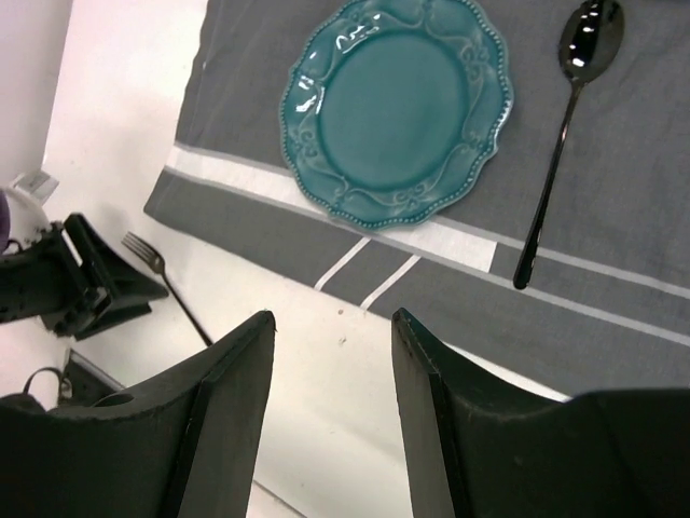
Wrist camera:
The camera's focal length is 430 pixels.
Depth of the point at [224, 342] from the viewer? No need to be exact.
About 110 mm.
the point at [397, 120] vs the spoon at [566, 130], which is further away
The point at [397, 120].
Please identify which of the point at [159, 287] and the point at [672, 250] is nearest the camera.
The point at [672, 250].
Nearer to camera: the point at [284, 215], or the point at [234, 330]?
The point at [234, 330].
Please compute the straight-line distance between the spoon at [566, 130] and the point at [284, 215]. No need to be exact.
About 254 mm.
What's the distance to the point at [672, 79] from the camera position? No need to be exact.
About 279 mm.
